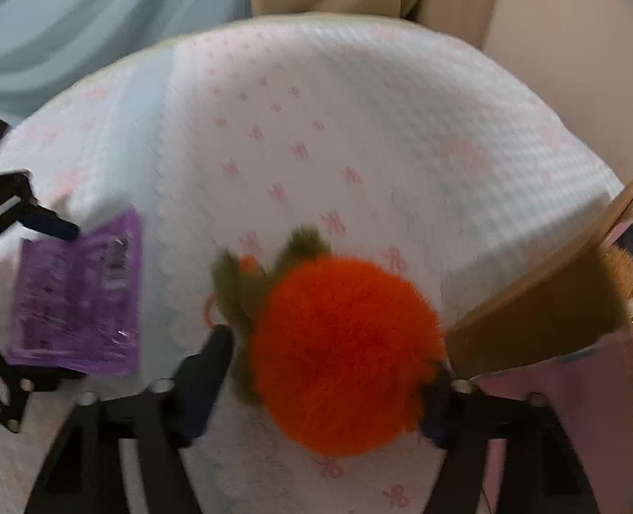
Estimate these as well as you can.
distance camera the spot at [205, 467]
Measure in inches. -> 3.4
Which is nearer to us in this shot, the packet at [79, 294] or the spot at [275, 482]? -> spot at [275, 482]
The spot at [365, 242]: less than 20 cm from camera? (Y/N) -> Y.
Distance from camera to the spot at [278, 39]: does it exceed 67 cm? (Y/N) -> N.
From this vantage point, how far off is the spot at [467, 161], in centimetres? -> 17.8
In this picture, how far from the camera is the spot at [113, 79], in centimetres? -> 25.6
